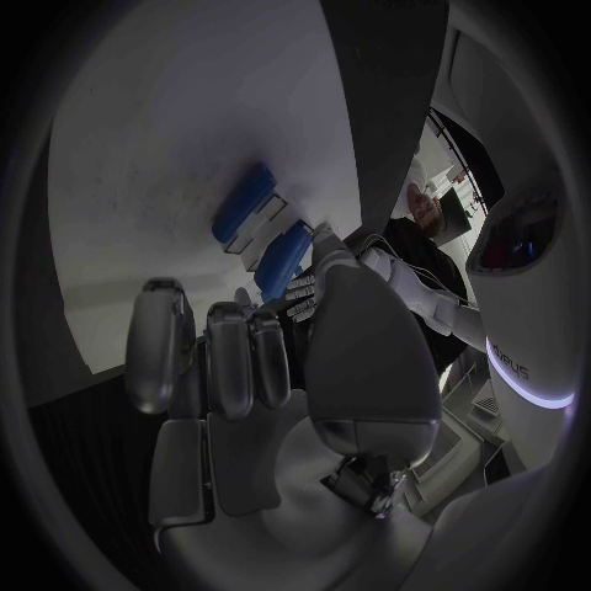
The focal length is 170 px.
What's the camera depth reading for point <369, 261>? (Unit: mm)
About 462 mm
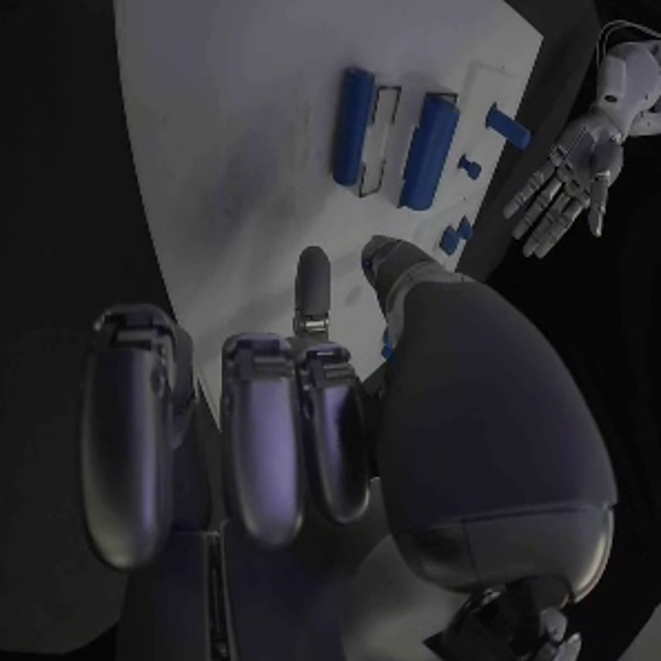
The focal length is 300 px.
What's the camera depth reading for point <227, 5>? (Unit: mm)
About 73 mm
